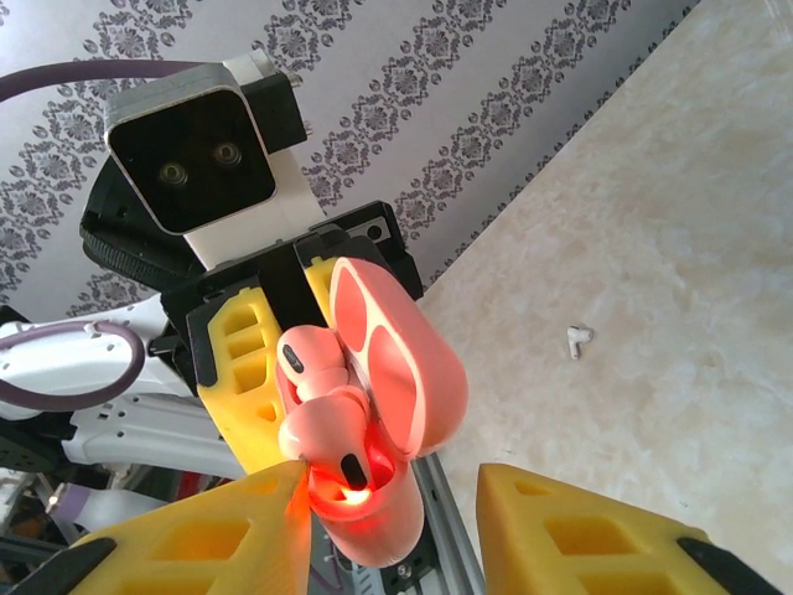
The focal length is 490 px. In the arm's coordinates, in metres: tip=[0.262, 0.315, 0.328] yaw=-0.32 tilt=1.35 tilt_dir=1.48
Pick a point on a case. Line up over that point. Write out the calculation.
Case: at (409, 361)
Where the gripper would land: (400, 486)
Error right in the picture ≈ 0.017 m
Error up in the picture ≈ 0.012 m
Picture right, in the arm's axes = (cos(yaw), sin(yaw)) = (cos(-0.32), sin(-0.32)) = (0.949, -0.315)
Picture up, in the arm's axes = (-sin(yaw), cos(yaw)) = (0.315, 0.949)
Move = error right × picture right + error up × picture up = 0.017 × (0.949, -0.315) + 0.012 × (0.315, 0.949) = (0.020, 0.006) m
New position = tip + move = (0.262, 0.315) + (0.020, 0.006) = (0.282, 0.321) m
Distance to move = √(0.020² + 0.006²) = 0.021 m
Already lined up (within 0.02 m)? 0.021 ≥ 0.02, so no
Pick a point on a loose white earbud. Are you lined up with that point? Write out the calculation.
Loose white earbud: at (576, 337)
Where the gripper would land: (400, 486)
Error right in the picture ≈ -0.063 m (measured parallel to the ground, though from here the point appears right of the landing spot)
Error up in the picture ≈ 0.274 m
Picture right, in the arm's axes = (cos(yaw), sin(yaw)) = (cos(-0.32), sin(-0.32)) = (0.949, -0.315)
Picture up, in the arm's axes = (-sin(yaw), cos(yaw)) = (0.315, 0.949)
Move = error right × picture right + error up × picture up = -0.063 × (0.949, -0.315) + 0.274 × (0.315, 0.949) = (0.027, 0.280) m
New position = tip + move = (0.262, 0.315) + (0.027, 0.280) = (0.289, 0.595) m
Distance to move = √(0.027² + 0.280²) = 0.281 m
Lined up (within 0.02 m)? 0.281 ≥ 0.02, so no
